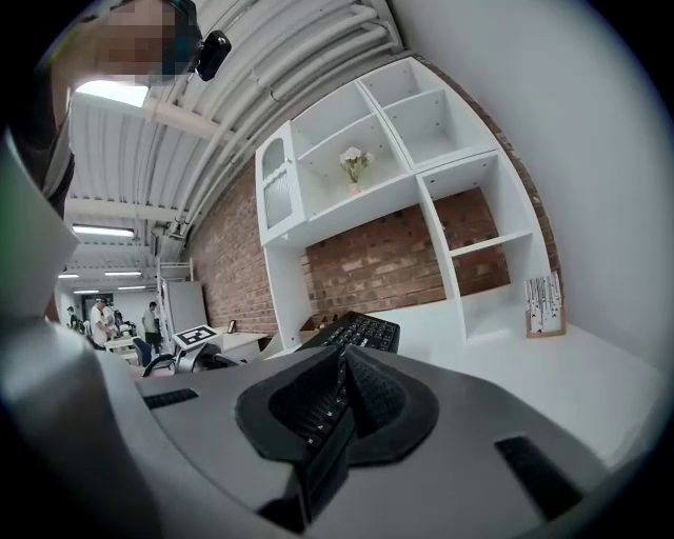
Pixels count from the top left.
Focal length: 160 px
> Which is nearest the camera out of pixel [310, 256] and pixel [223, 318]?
pixel [310, 256]
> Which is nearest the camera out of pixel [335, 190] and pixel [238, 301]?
pixel [335, 190]
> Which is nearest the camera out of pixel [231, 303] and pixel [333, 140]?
pixel [333, 140]
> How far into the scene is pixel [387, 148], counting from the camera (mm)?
666 millimeters
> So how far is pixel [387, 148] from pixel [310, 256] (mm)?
752 millimeters
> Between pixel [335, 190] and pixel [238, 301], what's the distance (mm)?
1454 millimeters
